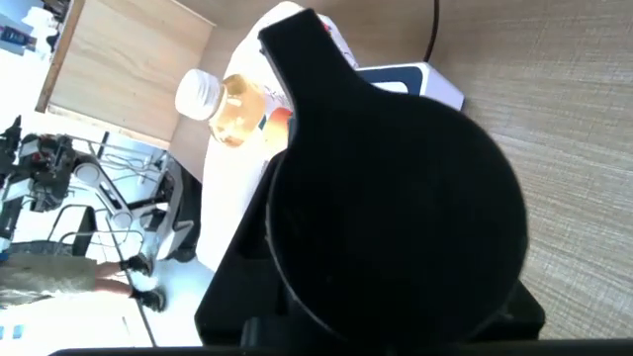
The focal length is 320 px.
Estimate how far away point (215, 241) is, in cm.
42.8
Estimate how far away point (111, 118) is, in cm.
72.6
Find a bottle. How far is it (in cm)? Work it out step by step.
Position in the image: (233, 103)
Edges: (219, 141), (249, 81)
Apparent span = sqrt((249 - 219)^2 + (141 - 81)^2) = 67 px
Physical span ≈ 6.1 cm
Distance = focal length * physical span / apparent span = 320 * 6.1 / 67 = 29.1 cm
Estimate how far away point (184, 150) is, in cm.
74.4
